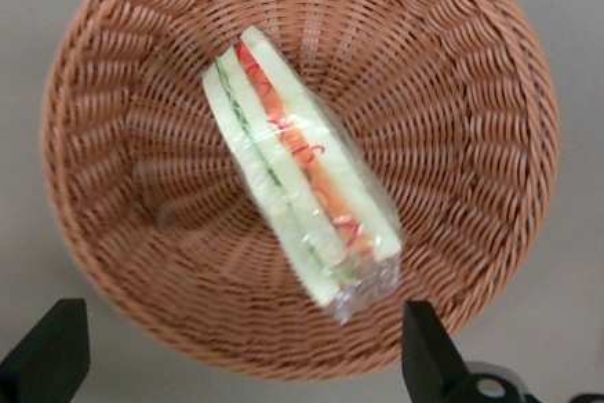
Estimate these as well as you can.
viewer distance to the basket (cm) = 32
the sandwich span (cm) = 16
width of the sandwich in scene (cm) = 6
